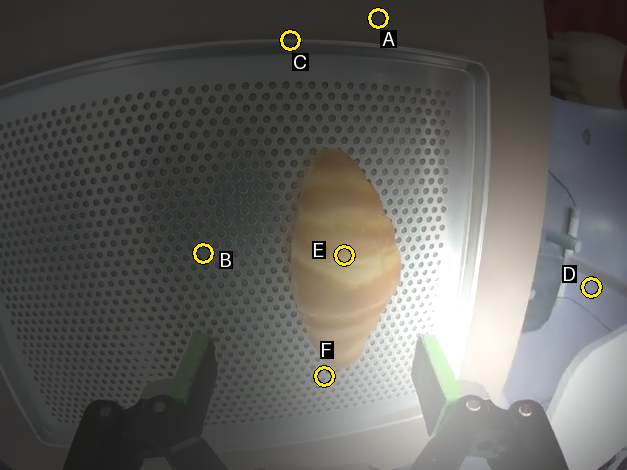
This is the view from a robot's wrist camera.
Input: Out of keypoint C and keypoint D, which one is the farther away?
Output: keypoint D
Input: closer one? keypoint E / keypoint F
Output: keypoint E
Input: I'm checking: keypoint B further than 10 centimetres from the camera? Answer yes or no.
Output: yes
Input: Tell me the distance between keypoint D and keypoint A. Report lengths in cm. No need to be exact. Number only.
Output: 209
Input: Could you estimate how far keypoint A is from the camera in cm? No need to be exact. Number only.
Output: 20
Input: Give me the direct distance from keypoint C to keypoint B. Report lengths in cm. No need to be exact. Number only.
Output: 14
